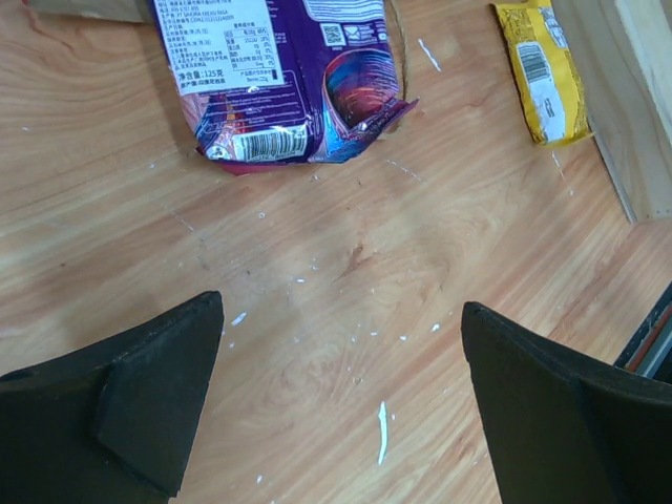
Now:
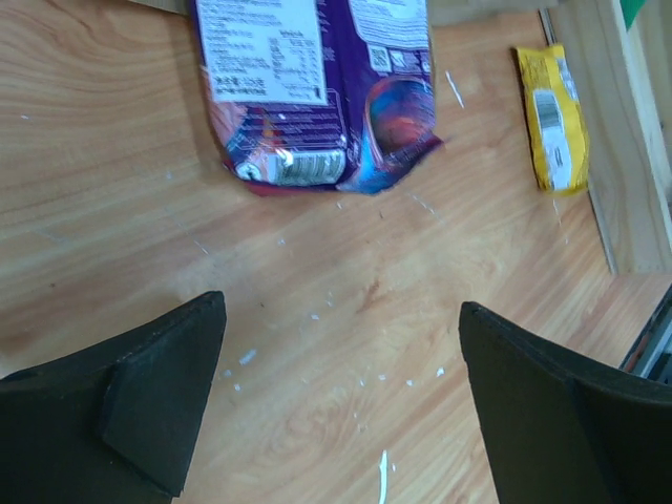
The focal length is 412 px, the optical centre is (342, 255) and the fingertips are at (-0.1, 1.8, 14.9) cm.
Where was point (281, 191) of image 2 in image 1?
[252, 168]
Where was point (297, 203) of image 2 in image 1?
[274, 178]
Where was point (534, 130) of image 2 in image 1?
[522, 84]
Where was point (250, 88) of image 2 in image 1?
[210, 79]
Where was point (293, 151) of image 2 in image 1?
[257, 130]
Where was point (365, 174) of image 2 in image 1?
[334, 144]
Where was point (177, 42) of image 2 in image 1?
[149, 48]
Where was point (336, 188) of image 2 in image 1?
[307, 160]
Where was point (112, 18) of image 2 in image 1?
[90, 35]
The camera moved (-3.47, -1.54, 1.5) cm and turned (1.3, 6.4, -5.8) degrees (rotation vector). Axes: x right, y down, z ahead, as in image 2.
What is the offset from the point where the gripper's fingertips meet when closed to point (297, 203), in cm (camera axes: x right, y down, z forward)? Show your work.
Same point in image 1: (274, 178)
Lens distortion: small
Without the rotation = (274, 178) rotated by (-1.3, -6.4, 5.8) degrees = (234, 177)
Shift in x = 234 − 297 = -63 px
Pixels from centre = 234 − 342 = -108 px
Depth = (focal length × move right − pixels from centre × move ahead) ÷ shift = (412 × (-3.47) − (-108) × 1.5) ÷ (-63) = (-1429.64 − (-162)) ÷ (-63) = -1267.64 ÷ (-63) = 20.1 cm
Right of the camera = (x − centre x) × depth ÷ focal length = (297 − 342) × 20.1 ÷ 412 = -2.2 cm
Down from the camera = (y − centre y) × depth ÷ focal length = (203 − 255) × 20.1 ÷ 412 = -2.5 cm
From the fingertips = (right, down, depth) − fingertips = (-2.2, -2.5, 20.1) − (-0.1, 1.8, 14.9) = (-2.1, -4.3, 5.2) cm
Between the fingers? no
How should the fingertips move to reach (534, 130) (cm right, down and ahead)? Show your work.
Same point in image 1: (522, 84)
Lens distortion: small
Without the rotation = (522, 84) rotated by (-1.3, -6.4, 5.8) degrees = (483, 118)
Shift in x = 483 − 534 = -51 px
Pixels from centre = 483 − 342 = 141 px
Depth = (focal length × move right − pixels from centre × move ahead) ÷ shift = (412 × (-3.47) − 141 × 1.5) ÷ (-51) = (-1429.64 − 211.5) ÷ (-51) = -1641.14 ÷ (-51) = 32.2 cm
Right of the camera ≈ 15.2 cm
Down from the camera ≈ -9.9 cm
From the fingertips = (right, down, depth) − fingertips = (15.2, -9.9, 32.2) − (-0.1, 1.8, 14.9) = (15.3, -11.7, 17.3) cm
Between the fingers? no
